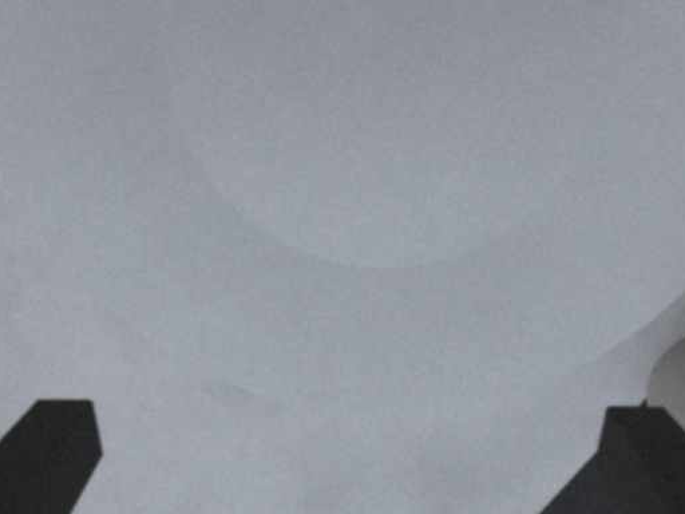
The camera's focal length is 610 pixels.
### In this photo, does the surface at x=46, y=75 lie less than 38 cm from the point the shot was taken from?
Yes.

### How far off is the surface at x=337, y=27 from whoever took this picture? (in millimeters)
Depth: 189 mm.

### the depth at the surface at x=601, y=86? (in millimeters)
Maybe 195 mm.

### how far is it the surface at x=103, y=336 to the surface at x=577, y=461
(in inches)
7.9 in

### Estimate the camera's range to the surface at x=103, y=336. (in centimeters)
23.6 cm or so.

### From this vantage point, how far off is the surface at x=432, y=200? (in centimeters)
21.0 cm or so.

